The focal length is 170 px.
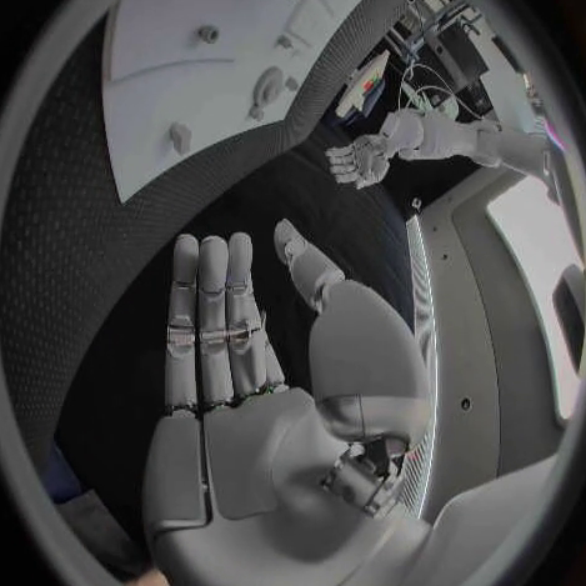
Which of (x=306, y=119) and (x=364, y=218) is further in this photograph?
(x=364, y=218)

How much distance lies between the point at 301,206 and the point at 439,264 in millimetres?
1757

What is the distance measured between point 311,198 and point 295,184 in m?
0.13

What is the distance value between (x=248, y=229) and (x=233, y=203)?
130 millimetres

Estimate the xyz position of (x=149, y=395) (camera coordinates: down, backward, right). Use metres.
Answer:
(0.236, -0.339, -0.409)

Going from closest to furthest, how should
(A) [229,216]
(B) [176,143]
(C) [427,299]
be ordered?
(B) [176,143], (A) [229,216], (C) [427,299]

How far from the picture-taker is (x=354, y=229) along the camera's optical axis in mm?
1232

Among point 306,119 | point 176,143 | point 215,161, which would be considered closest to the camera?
point 176,143

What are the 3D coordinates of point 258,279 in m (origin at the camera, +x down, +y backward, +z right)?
(-0.046, -0.697, -0.147)

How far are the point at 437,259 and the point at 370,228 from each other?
3.430ft

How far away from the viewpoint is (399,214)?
217.6 cm

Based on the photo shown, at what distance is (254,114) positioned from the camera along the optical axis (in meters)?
0.21

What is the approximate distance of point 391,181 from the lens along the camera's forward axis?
2134mm

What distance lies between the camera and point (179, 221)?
0.25 meters

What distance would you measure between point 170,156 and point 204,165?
8.7 centimetres

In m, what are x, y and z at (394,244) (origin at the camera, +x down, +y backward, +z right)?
(-0.439, -1.674, 1.142)

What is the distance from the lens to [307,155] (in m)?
1.17

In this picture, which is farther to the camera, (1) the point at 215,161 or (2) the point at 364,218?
(2) the point at 364,218

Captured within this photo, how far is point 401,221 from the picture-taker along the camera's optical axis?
215.2 centimetres

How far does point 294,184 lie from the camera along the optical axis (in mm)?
978

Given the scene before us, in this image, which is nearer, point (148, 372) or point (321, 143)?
point (148, 372)

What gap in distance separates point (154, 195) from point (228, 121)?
0.434 feet

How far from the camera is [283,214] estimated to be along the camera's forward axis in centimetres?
86.0
